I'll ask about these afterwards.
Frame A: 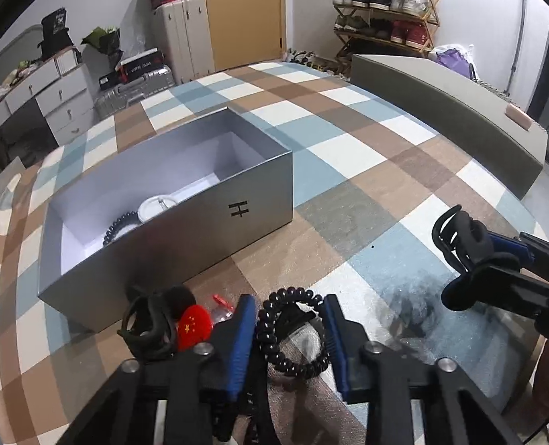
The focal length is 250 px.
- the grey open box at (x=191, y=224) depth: 13.5 cm.
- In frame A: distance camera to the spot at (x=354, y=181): 22.0 cm.
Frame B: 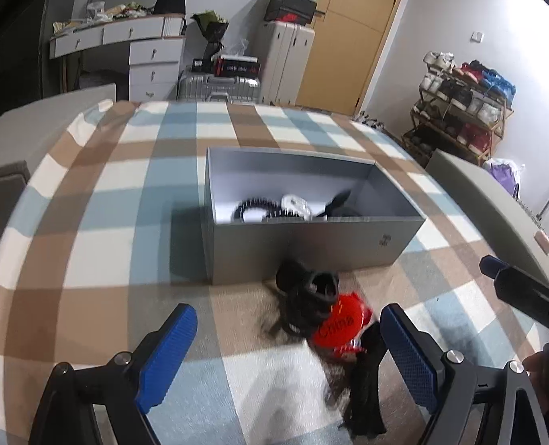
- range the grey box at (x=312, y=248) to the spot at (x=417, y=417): 15.9 cm.
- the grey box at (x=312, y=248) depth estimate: 17.4 cm.
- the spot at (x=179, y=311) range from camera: 9.9 cm.
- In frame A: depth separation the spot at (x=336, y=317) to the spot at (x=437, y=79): 25.5 cm.
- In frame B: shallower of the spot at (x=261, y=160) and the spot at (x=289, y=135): The spot at (x=261, y=160).
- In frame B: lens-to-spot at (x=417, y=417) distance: 11.6 cm.
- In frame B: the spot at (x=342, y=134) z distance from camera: 49.8 cm.
